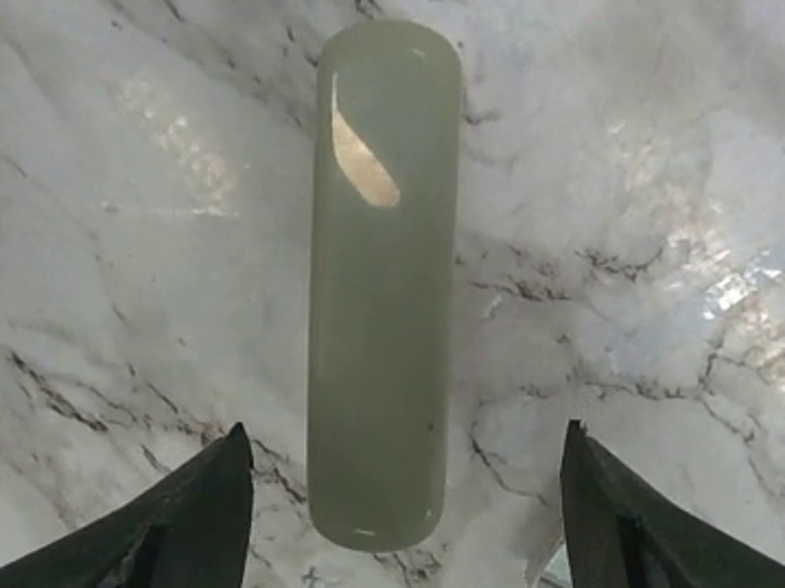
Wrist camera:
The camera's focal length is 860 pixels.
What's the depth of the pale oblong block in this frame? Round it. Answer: About 16 cm
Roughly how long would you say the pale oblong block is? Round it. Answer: About 10 cm
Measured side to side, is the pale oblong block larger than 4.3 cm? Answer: No
